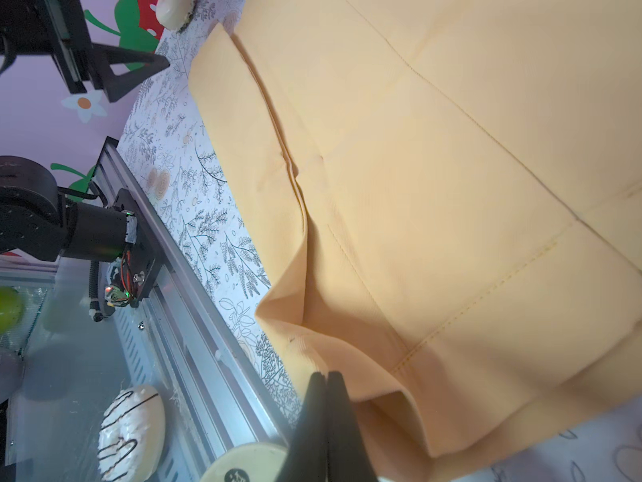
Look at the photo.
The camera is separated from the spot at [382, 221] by 5.8 in.
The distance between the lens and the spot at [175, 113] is 14.7 in.
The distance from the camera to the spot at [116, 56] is 11.7 in.
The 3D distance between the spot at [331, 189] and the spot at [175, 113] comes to 12.4 in.
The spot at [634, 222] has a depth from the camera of 3.5 in.
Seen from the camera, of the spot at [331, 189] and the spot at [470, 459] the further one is the spot at [331, 189].
